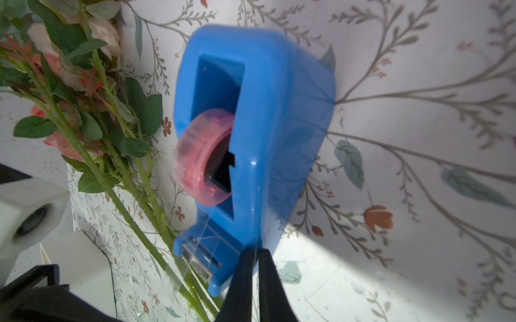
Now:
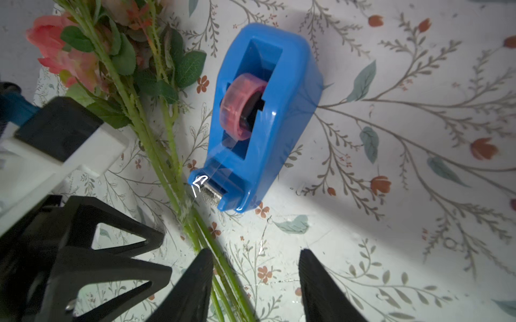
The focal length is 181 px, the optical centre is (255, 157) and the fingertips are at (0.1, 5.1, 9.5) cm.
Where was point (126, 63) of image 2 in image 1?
[93, 130]
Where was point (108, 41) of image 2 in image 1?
[75, 112]
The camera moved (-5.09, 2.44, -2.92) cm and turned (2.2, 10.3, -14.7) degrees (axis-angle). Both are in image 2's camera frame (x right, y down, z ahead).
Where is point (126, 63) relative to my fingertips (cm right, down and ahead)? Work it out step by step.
Match in image 1: (93, 130)
Lens distortion: small
Without the rotation = (93, 130) rotated by (-2.2, -10.3, 14.7) degrees = (40, 80)
Shift in x = 40 - 126 = -86 px
Pixels from centre = 40 - 255 = -215 px
Depth = (focal length * move right - pixels from centre * move ahead) / shift = (181 * (-5.09) - (-215) * (-2.92)) / (-86) = (-921.29 - 627.8) / (-86) = -1549.09 / (-86) = 18.0 cm
Right of the camera: about -12.9 cm
Down from the camera: about -8.7 cm
From the fingertips = (right, down, depth) - fingertips = (-12.9, -8.7, 18.0) - (0.1, 5.1, 9.5) = (-13.0, -13.8, 8.5) cm
If I closed now, would that point be between the fingertips? no
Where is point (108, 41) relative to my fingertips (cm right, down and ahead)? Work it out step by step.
Match in image 1: (75, 112)
Lens distortion: small
Without the rotation = (75, 112) rotated by (-2.2, -10.3, 14.7) degrees = (22, 52)
Shift in x = 22 - 108 = -86 px
Pixels from centre = 22 - 255 = -233 px
Depth = (focal length * move right - pixels from centre * move ahead) / shift = (181 * (-5.09) - (-233) * (-2.92)) / (-86) = (-921.29 - 680.36) / (-86) = -1601.65 / (-86) = 18.6 cm
Right of the camera: about -15.2 cm
Down from the camera: about -11.2 cm
From the fingertips = (right, down, depth) - fingertips = (-15.2, -11.2, 18.6) - (0.1, 5.1, 9.5) = (-15.3, -16.3, 9.1) cm
If I closed now, would that point be between the fingertips? no
